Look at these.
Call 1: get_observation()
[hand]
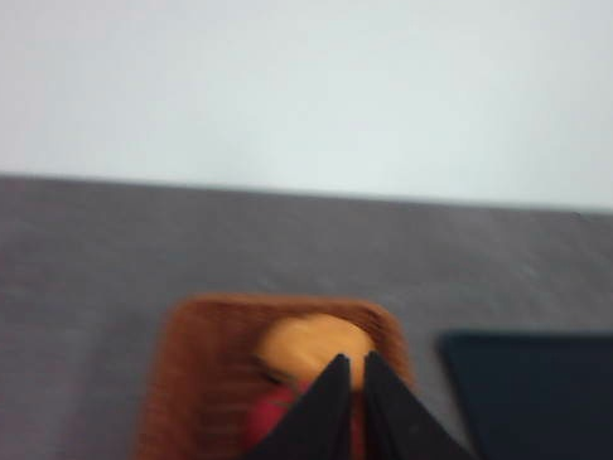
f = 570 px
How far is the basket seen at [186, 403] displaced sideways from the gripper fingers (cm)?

left 13.3 cm

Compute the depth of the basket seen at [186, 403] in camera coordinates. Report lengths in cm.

44.1 cm

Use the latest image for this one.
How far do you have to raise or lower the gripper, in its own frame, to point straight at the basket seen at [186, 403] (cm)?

down 20.7 cm

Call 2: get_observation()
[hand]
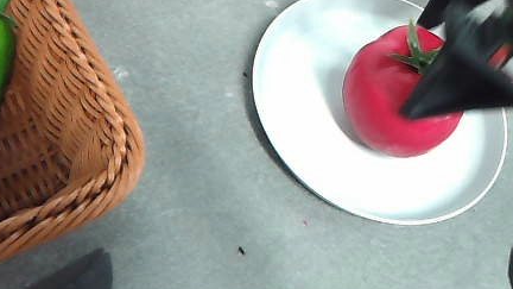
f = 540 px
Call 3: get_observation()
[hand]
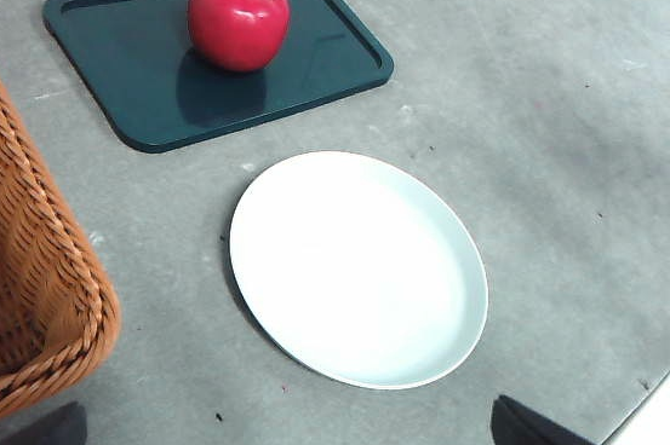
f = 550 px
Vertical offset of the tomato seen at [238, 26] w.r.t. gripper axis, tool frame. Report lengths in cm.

up 10.6 cm

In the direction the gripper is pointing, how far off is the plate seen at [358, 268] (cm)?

26.3 cm

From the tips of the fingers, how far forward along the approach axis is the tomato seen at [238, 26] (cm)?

34.0 cm

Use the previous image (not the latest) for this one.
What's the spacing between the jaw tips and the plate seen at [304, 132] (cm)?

23.8 cm

